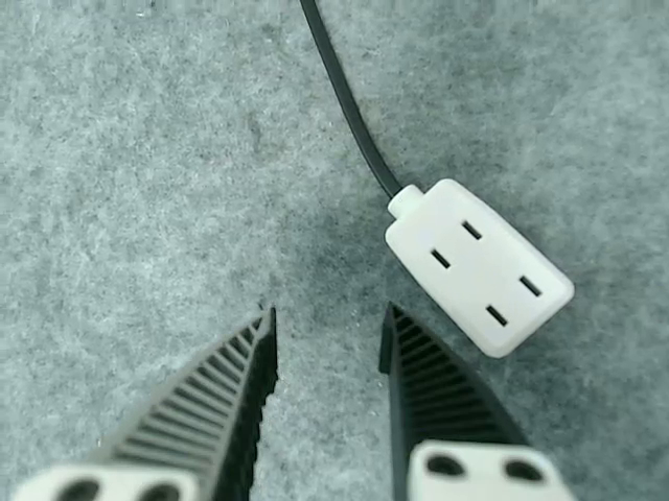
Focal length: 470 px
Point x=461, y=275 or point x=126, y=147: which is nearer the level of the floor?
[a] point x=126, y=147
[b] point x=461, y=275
a
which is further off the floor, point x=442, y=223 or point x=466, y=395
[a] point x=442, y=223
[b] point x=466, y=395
b
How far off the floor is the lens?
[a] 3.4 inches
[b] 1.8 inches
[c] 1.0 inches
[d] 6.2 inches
d
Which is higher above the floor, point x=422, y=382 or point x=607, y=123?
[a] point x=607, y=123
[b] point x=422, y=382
b
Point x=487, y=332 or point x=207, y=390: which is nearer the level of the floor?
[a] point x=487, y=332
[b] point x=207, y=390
a
